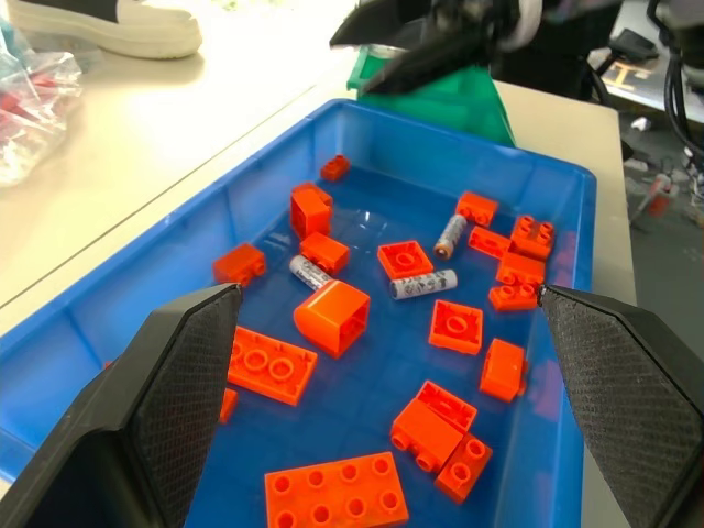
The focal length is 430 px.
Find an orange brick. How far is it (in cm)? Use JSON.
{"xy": [353, 492], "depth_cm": 18.5}
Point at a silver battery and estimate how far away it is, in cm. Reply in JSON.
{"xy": [301, 266], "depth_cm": 28.0}
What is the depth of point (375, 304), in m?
0.278
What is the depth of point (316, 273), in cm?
27.7
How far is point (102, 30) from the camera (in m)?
0.516
